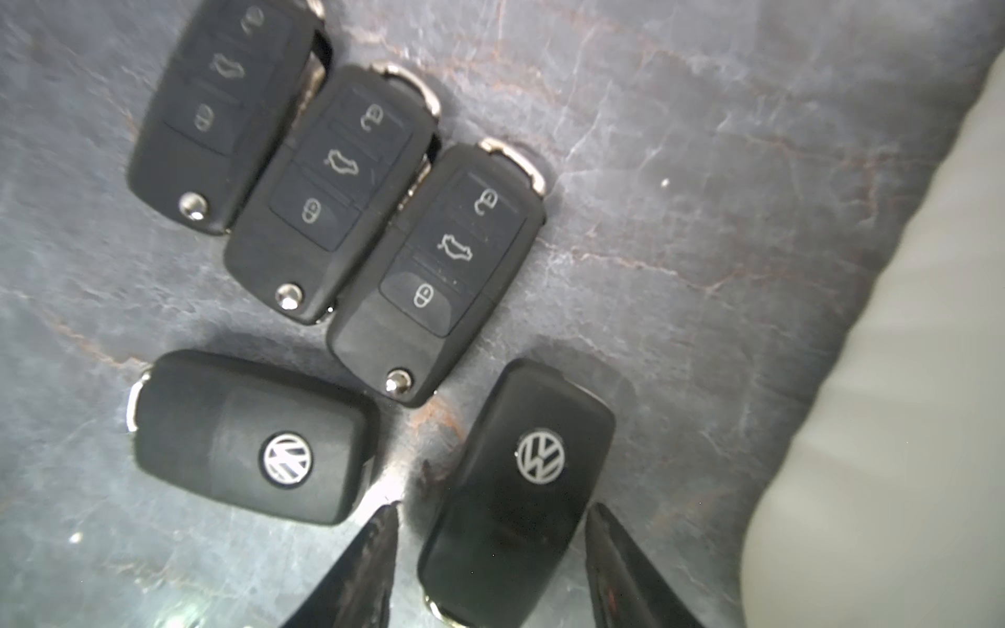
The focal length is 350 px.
> Let's figure out how wide the silver logo near (539, 448) is. (in cm) Tell me briefly.
Looks like 1.2 cm.
> What's the z-distance of the Volkswagen key fob near (253, 435) from the camera, in cm? Answer in a sentence.
Its depth is about 8.9 cm.
> Depth of the silver logo near (539, 448) from the viewer, in cm? Answer in a sentence.
That's 8.6 cm.
> Depth to the black flip key near (525, 476), please. (in cm) Tell me briefly.
Close to 8.6 cm.
